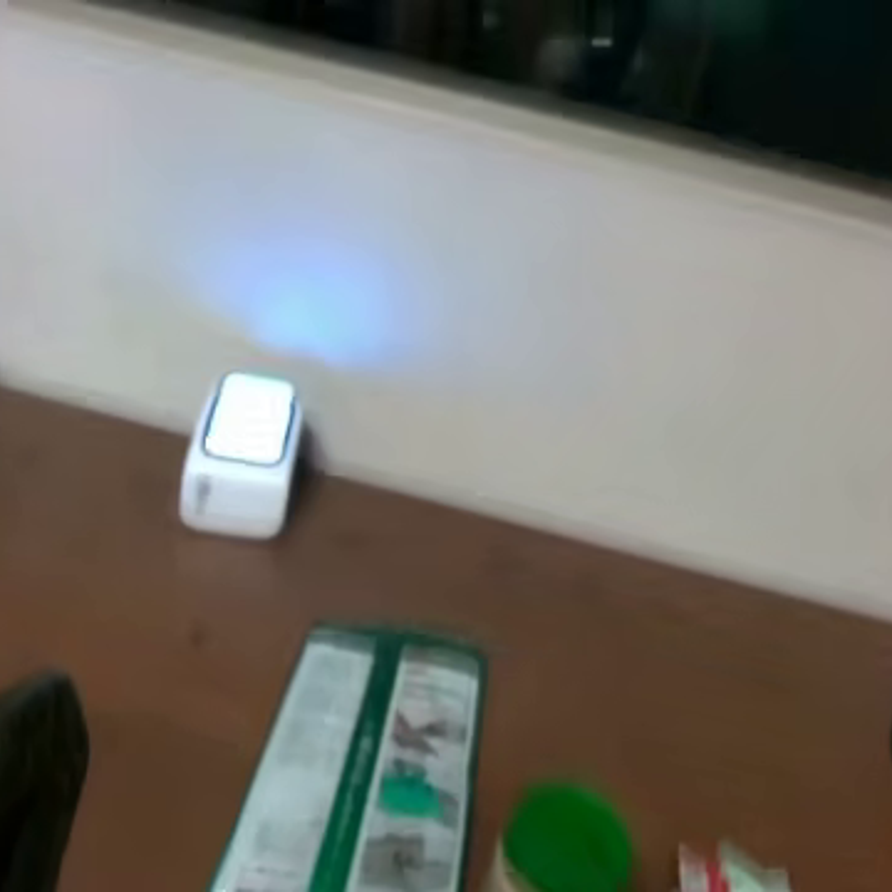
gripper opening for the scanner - 4 inches
